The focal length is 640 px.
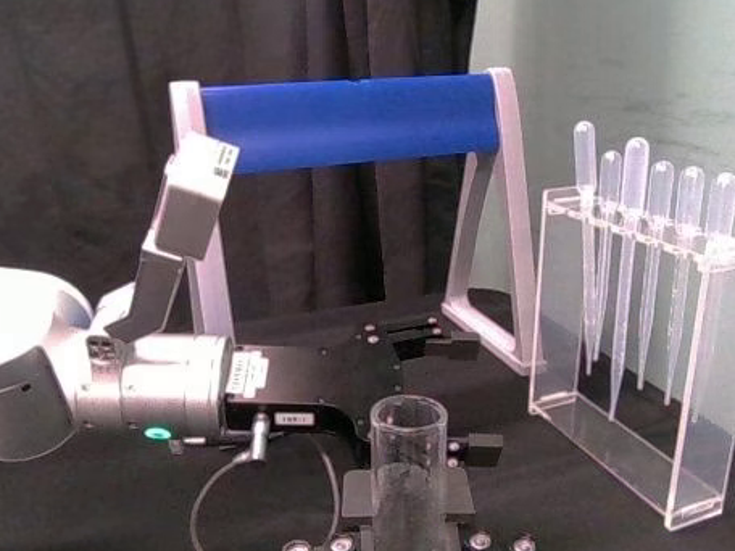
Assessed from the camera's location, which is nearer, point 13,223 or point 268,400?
point 268,400

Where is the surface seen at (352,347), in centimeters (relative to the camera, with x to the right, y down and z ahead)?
(-0.9, 4.2, 37.6)

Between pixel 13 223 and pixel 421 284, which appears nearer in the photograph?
pixel 421 284

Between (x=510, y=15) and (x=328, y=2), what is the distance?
0.45 m

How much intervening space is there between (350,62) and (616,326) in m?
0.67

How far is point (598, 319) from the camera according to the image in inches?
19.70

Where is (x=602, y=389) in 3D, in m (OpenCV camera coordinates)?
(0.207, 0.100, 0.561)

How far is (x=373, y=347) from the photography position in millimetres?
377

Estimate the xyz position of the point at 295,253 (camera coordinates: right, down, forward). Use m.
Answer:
(-0.129, -0.039, 1.144)

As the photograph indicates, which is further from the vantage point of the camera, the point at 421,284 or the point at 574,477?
the point at 421,284

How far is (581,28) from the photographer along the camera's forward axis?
1.04 m

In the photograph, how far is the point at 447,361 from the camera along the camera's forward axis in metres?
0.65

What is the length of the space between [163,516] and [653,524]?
33.1 cm

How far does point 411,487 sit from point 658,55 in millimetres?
914

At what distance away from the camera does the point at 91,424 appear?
0.36m

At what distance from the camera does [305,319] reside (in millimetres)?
765

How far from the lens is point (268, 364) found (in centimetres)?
36.1

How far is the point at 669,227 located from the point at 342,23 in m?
0.72

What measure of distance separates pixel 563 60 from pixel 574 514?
881 mm

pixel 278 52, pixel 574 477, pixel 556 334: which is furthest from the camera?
pixel 278 52

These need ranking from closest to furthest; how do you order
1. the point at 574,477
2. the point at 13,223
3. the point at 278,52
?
the point at 574,477 → the point at 278,52 → the point at 13,223

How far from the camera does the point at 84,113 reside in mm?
1201

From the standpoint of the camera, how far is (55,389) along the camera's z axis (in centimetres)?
36.1
